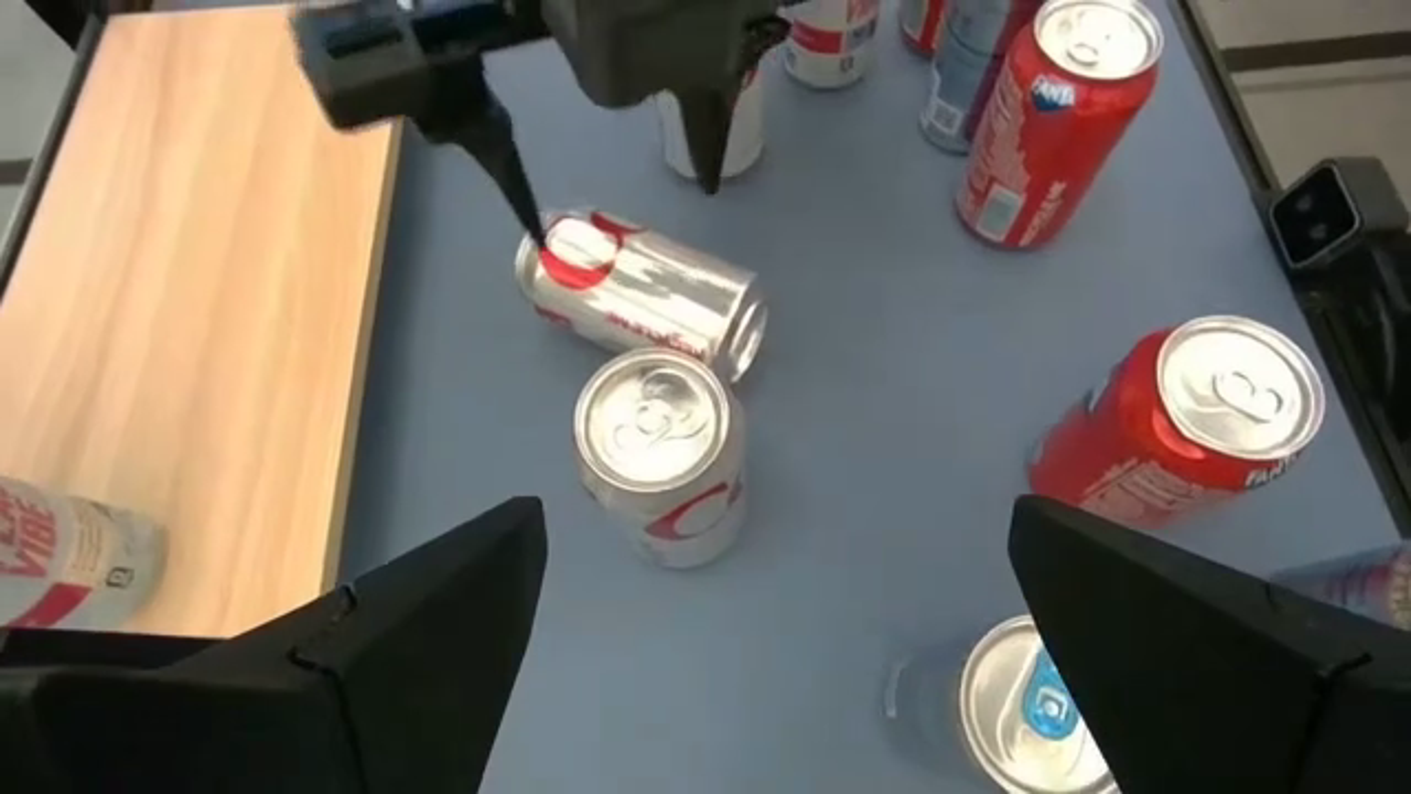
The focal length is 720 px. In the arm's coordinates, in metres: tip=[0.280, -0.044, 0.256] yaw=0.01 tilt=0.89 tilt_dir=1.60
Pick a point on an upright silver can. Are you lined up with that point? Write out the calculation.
Upright silver can: pixel (658, 451)
Where the gripper would land if lowered straight down: (753, 724)
Error right in the picture ≈ -0.032 m
Error up in the picture ≈ 0.073 m
Picture right, in the arm's axes = (cos(yaw), sin(yaw)) = (cos(0.01), sin(0.01)) = (1.000, 0.010)
Picture up, in the arm's axes = (-sin(yaw), cos(yaw)) = (-0.010, 1.000)
Move = error right * picture right + error up * picture up = -0.032 * (1.000, 0.010) + 0.073 * (-0.010, 1.000) = (-0.033, 0.073) m
Goal = tip + move = (0.280, -0.044) + (-0.033, 0.073) = (0.247, 0.029) m
Distance to move = sqrt((-0.033)^2 + 0.073^2) = 0.080 m
Lined up (within 0.02 m)? 0.080 >= 0.02, so no
